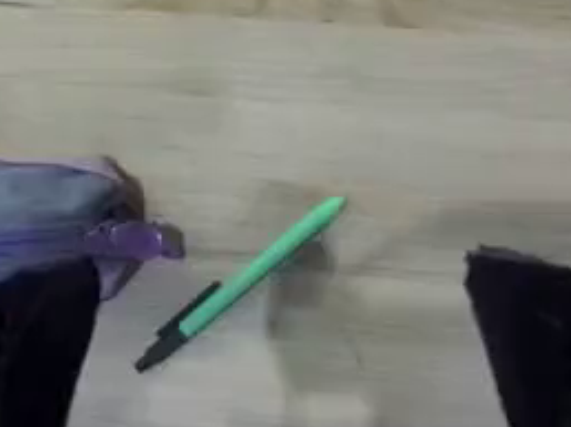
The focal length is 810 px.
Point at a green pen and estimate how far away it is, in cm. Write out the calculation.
Pixel: (220, 297)
Edges: (136, 365), (339, 197)
Apparent size = sqrt((339 - 136)^2 + (365 - 197)^2) = 264 px
True size: about 14.4 cm
Distance = focal length * true size / apparent size = 810 * 14.4 / 264 = 44.2 cm
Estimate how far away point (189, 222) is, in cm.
44.9
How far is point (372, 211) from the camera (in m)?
0.437
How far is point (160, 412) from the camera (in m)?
0.445
